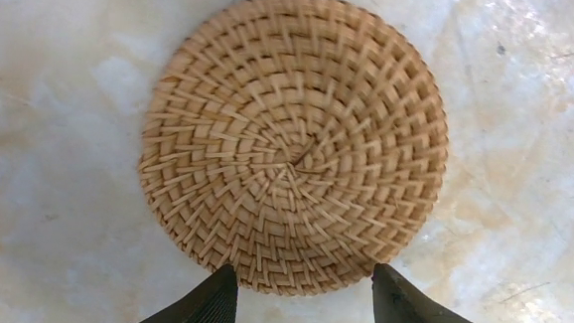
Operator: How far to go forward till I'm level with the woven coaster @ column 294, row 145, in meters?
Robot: About 0.025 meters along the axis.
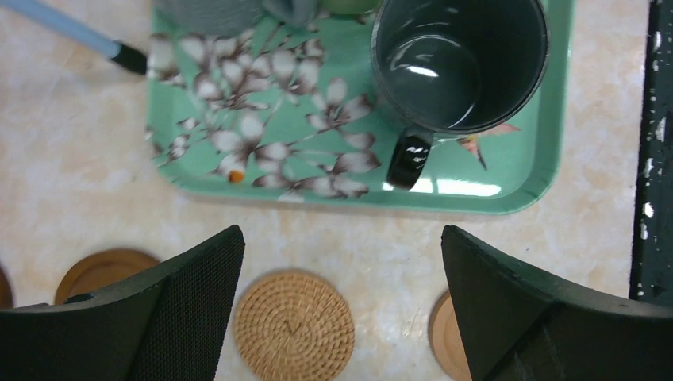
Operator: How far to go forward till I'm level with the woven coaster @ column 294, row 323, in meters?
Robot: About 0.013 meters along the axis.
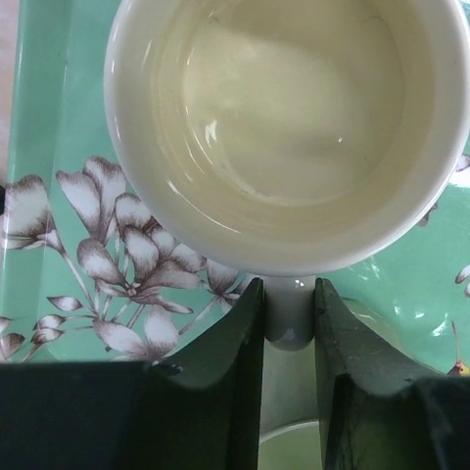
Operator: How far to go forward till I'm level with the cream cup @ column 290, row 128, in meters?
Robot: About 0.027 meters along the axis.
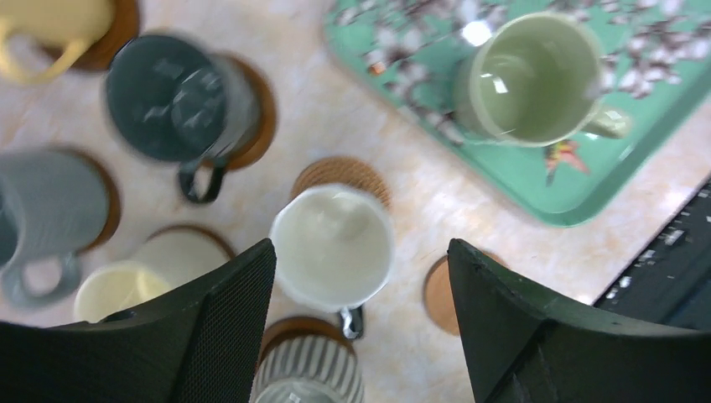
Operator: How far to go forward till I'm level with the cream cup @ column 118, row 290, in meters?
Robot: About 0.057 meters along the axis.
